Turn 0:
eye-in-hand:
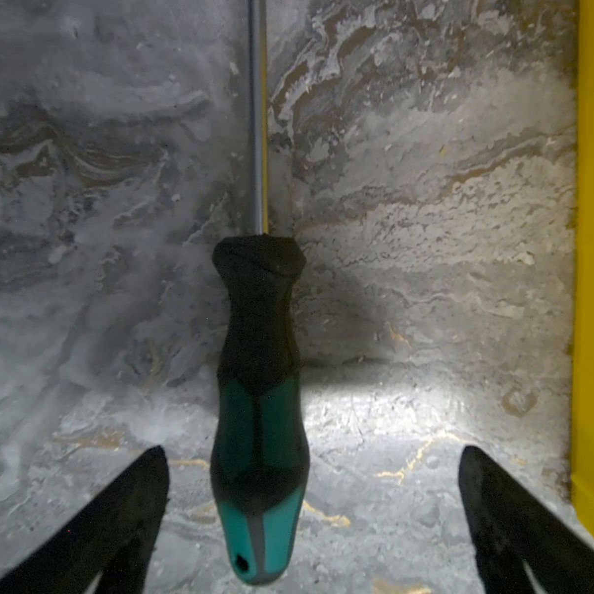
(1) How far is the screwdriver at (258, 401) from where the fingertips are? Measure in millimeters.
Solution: about 25 millimetres
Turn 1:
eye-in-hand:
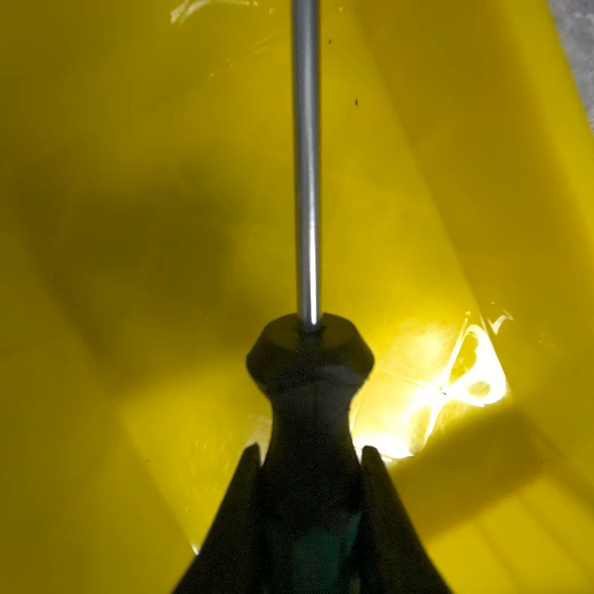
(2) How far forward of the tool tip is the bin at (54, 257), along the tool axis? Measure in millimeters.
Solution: about 65 millimetres
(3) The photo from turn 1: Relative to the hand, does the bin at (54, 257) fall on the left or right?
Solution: left
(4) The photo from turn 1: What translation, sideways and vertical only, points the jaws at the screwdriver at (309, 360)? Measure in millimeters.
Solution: left: 1 millimetre and up: 41 millimetres
